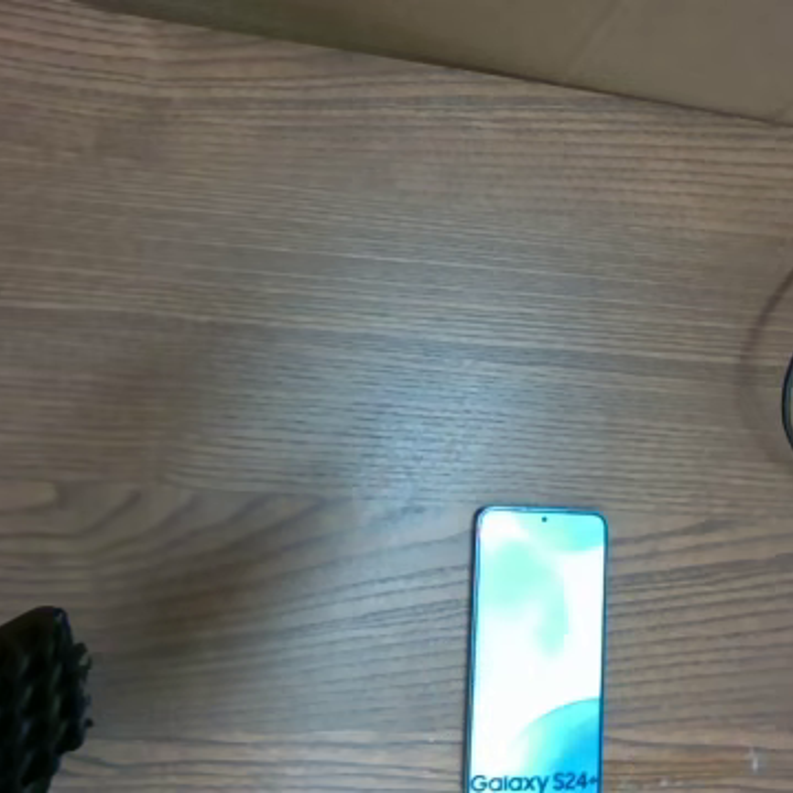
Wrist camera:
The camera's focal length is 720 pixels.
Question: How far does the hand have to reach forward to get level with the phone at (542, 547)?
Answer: That'd be 24.5 cm.

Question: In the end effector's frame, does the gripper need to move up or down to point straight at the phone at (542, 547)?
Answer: It's down in the gripper's frame.

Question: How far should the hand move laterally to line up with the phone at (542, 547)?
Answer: Around 6.5 cm to the right.

